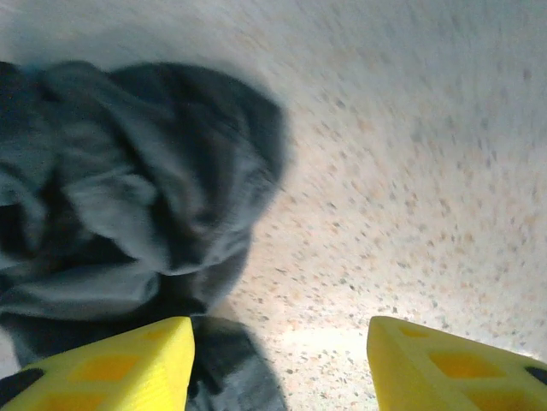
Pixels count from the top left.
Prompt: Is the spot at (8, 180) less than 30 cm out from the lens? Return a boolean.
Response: True

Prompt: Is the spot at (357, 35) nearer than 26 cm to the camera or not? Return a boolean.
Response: True

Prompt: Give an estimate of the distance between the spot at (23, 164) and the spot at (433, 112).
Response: 20.8 cm

